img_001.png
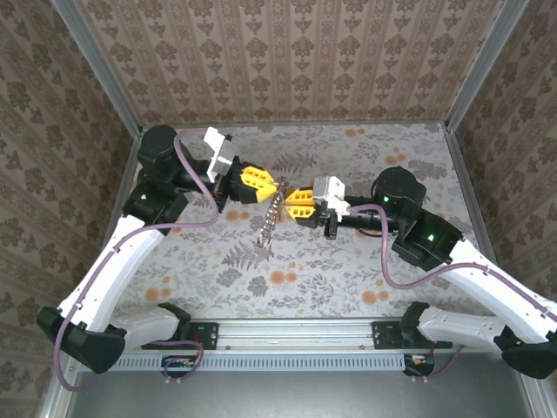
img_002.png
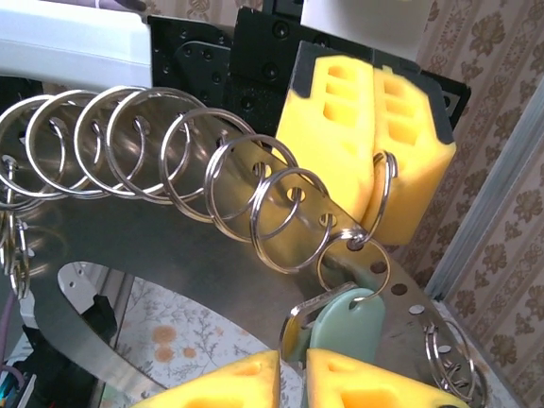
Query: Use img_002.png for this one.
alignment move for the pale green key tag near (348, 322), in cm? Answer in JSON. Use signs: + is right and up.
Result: {"right_cm": 1.5, "up_cm": 0.6}
